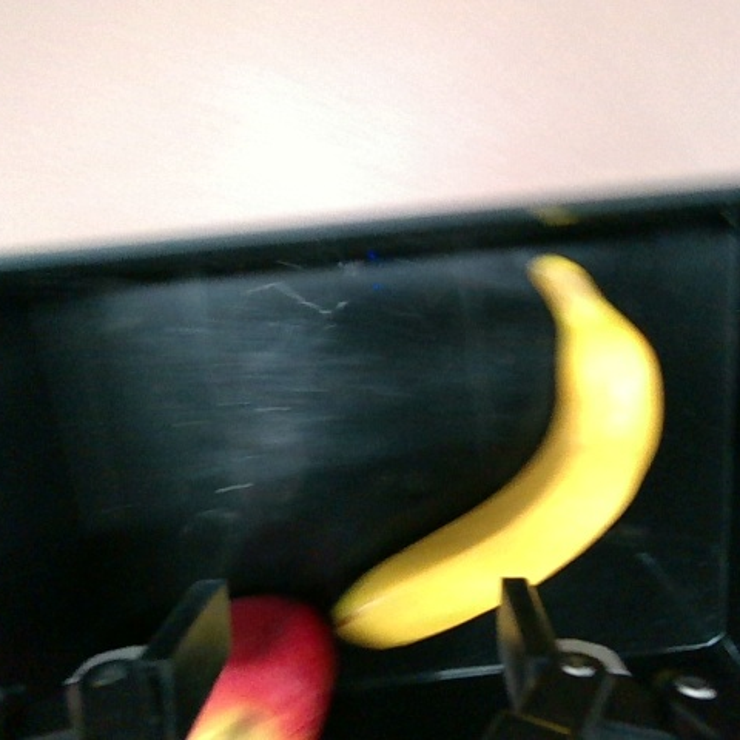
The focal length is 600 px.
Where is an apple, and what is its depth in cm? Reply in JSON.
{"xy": [267, 680], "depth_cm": 24.0}
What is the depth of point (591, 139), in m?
0.242
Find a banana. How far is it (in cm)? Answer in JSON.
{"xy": [552, 478], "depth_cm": 25.2}
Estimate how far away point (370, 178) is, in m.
0.243
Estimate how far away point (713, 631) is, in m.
0.296
